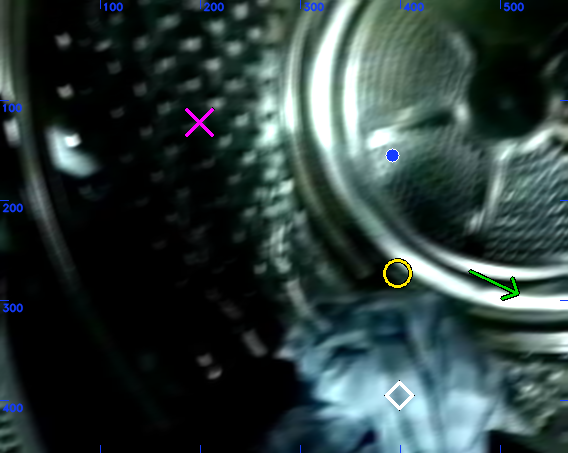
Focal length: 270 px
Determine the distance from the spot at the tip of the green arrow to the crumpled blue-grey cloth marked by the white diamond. 24.3 centimeters
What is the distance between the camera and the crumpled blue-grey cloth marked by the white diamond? 12.4 centimeters
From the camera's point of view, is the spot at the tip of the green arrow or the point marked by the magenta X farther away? The point marked by the magenta X
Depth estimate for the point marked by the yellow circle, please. 35.3 centimeters
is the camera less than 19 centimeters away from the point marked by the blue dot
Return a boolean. False
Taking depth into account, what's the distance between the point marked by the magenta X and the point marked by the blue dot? 24.3 centimeters
